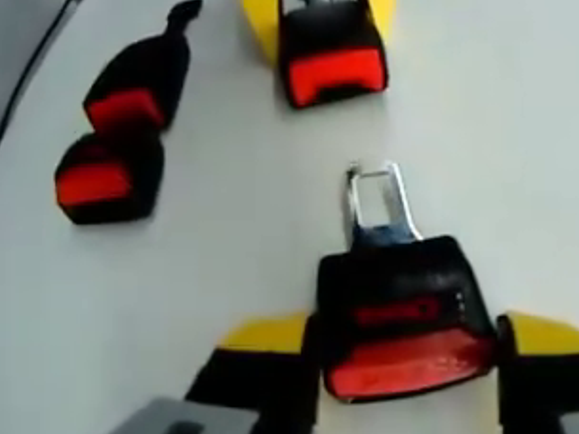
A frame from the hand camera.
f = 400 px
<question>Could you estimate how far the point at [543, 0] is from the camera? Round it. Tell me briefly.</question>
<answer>From the viewpoint of this photo, the point at [543, 0] is 22 cm away.</answer>
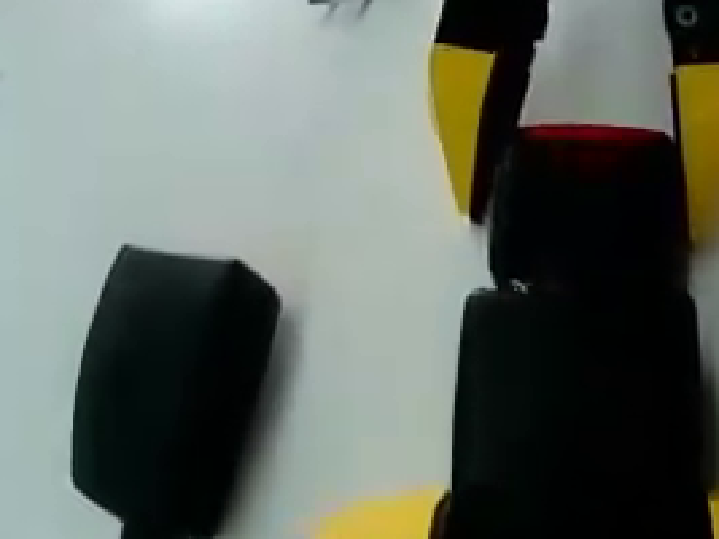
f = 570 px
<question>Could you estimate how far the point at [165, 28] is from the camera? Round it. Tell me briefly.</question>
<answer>From the viewpoint of this photo, the point at [165, 28] is 29 cm away.</answer>
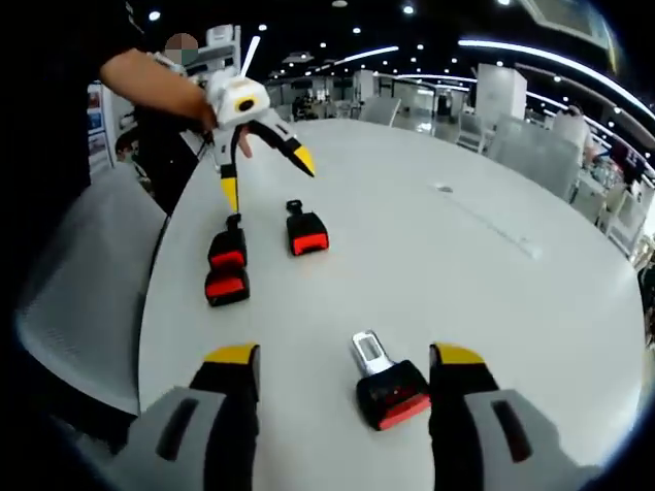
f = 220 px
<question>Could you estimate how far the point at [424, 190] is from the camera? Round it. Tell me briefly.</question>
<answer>From the viewpoint of this photo, the point at [424, 190] is 44 cm away.</answer>
